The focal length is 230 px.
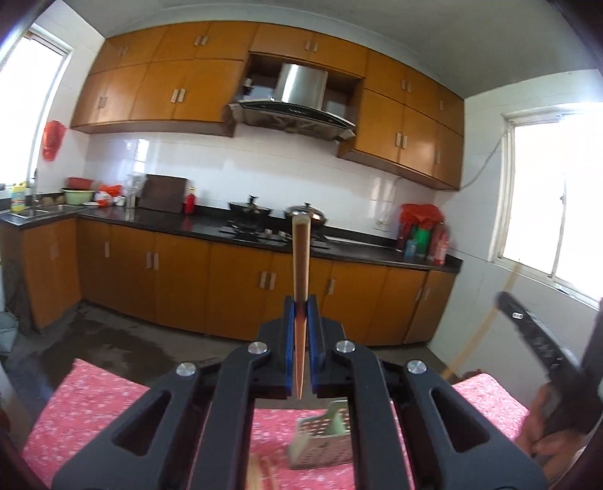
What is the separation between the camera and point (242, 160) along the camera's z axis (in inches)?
69.75

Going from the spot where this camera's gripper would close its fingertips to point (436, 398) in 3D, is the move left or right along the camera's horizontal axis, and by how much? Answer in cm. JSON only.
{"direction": "right", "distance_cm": 4.3}

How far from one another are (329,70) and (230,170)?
114.2 centimetres

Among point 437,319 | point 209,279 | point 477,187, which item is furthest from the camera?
point 437,319

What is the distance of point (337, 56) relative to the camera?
4.362ft

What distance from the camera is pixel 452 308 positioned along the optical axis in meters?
1.639

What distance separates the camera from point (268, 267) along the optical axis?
1.397 metres

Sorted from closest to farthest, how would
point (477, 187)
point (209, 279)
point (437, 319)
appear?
point (209, 279) < point (477, 187) < point (437, 319)

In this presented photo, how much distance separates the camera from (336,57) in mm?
1331

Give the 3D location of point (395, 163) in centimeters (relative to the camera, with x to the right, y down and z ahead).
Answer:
(72.6, -63.7, 159.0)

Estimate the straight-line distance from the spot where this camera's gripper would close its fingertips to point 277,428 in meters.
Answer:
0.389

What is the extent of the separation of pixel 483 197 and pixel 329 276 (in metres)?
1.455

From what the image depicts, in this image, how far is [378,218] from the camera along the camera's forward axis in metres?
2.062

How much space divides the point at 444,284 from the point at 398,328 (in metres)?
0.541

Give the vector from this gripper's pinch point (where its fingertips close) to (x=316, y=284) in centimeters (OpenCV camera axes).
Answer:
(10.6, 21.1, 134.0)

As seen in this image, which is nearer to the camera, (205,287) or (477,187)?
(205,287)

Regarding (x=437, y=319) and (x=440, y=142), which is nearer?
(x=440, y=142)

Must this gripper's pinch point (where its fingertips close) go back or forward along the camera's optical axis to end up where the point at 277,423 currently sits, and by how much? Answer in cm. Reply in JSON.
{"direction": "forward", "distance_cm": 23.0}

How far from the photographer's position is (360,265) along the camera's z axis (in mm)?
1490

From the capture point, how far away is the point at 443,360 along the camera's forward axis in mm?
1581

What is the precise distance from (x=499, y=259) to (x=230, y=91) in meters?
2.347

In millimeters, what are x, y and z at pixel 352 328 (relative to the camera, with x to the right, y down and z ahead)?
(386, 605, 1597)

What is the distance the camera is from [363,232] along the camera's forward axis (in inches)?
81.24

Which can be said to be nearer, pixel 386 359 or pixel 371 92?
pixel 371 92

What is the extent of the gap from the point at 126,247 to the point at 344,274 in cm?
147.4

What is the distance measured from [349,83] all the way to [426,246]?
1573 mm

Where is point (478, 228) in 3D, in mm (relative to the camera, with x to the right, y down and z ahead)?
(1463, -148, 1494)
